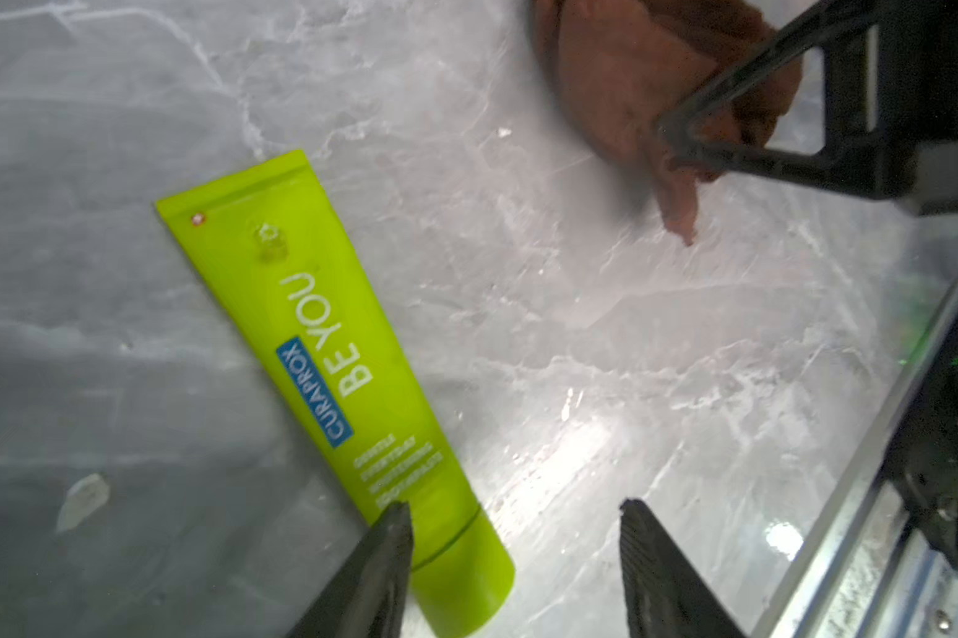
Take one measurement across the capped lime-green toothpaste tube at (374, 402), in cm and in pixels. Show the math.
True size ~ 15.0 cm
Opposite edges: (226, 176), (504, 600)
Size in pixels = sqrt((504 - 226)**2 + (600 - 176)**2) = 507 px
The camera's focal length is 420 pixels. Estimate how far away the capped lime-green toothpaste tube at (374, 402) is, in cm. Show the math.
Depth = focal length * true size / size in pixels = 420 * 15.0 / 507 = 12.4 cm
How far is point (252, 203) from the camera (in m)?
0.130
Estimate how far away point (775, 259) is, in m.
0.240
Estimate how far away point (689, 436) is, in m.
0.190
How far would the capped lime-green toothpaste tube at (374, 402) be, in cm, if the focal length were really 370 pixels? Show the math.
Depth = focal length * true size / size in pixels = 370 * 15.0 / 507 = 10.9 cm
